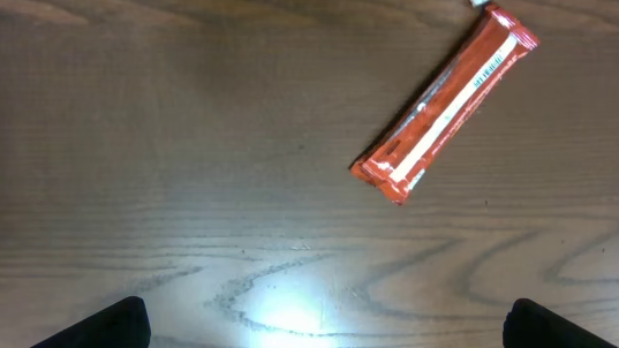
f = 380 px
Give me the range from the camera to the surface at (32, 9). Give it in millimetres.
The camera is 258mm from the surface at (32, 9).
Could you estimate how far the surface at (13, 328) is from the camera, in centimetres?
It's 27.0cm away.
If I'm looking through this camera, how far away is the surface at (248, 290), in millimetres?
The depth is 298mm.
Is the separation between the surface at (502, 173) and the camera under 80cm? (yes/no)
yes
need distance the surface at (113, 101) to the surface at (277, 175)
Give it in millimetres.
Looks like 127mm.
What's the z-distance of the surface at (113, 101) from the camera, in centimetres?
27.1cm from the camera.
